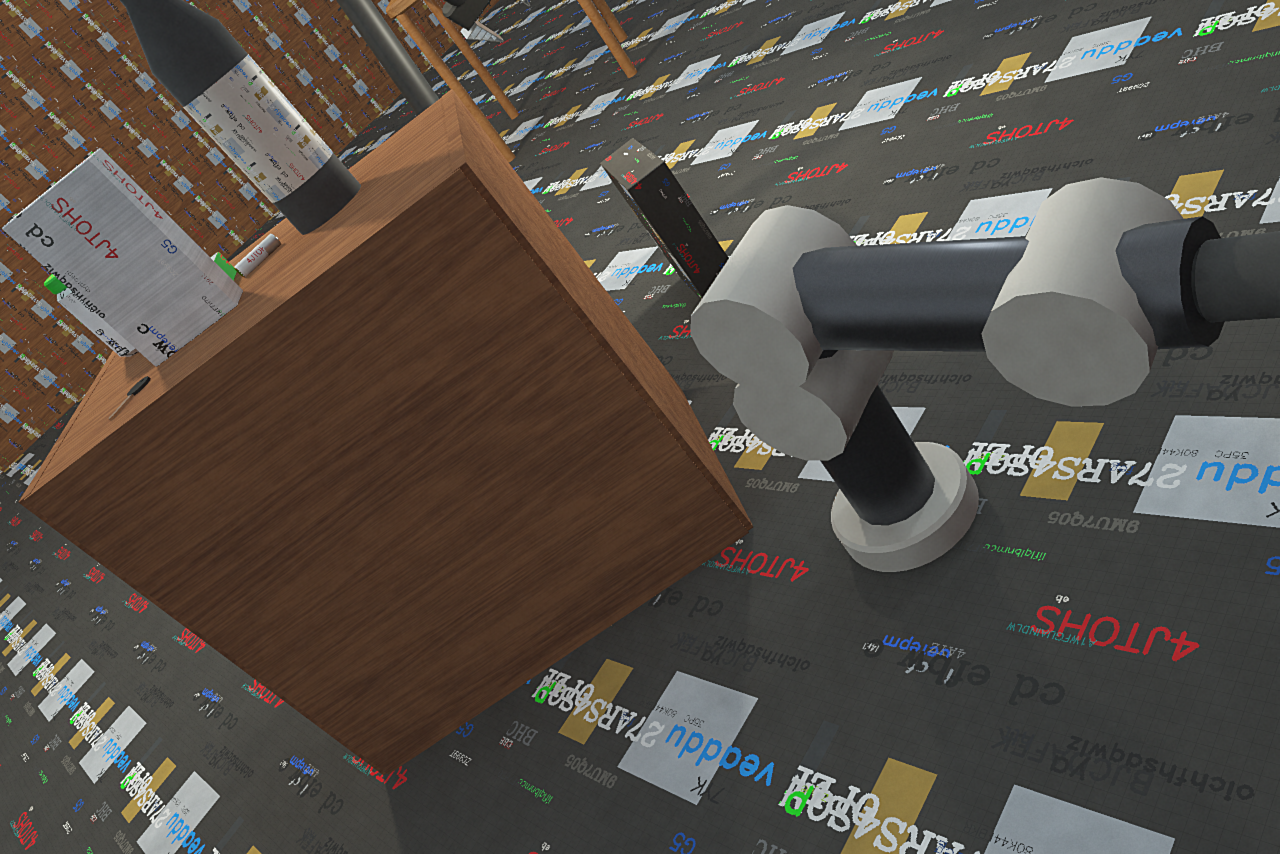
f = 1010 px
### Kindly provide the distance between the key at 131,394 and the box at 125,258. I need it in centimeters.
Close to 12.0 centimetres.

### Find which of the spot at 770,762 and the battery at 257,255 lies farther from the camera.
The battery at 257,255 is further.

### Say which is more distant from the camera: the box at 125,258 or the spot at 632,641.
The spot at 632,641, I'd say.

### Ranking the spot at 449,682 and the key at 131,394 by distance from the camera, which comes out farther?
That's the spot at 449,682.

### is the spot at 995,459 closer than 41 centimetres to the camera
no

